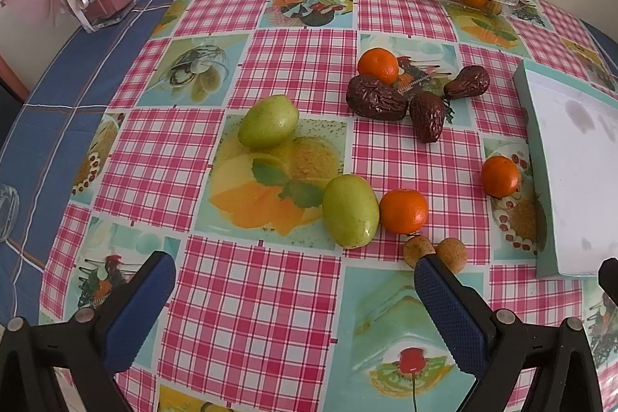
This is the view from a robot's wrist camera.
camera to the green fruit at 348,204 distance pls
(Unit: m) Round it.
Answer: 0.18 m.
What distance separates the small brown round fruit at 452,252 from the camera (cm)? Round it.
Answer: 17 cm.
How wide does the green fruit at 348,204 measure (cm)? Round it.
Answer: 4 cm.
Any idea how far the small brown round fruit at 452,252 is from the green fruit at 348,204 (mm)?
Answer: 85 mm.
